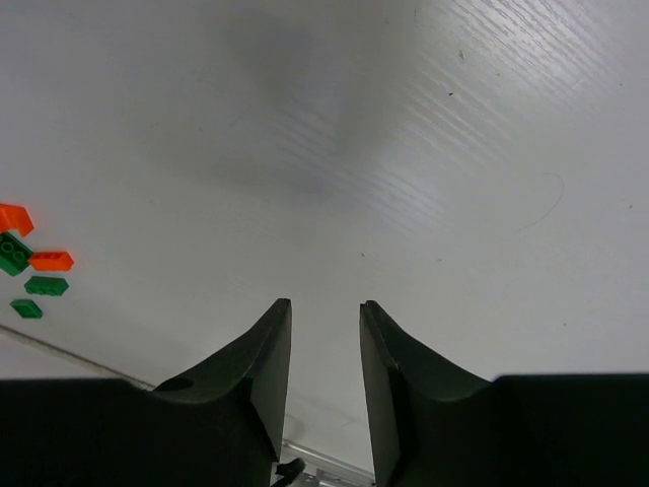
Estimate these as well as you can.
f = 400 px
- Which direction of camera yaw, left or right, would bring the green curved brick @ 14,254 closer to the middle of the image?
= left
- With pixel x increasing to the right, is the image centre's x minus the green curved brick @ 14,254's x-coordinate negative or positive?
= positive
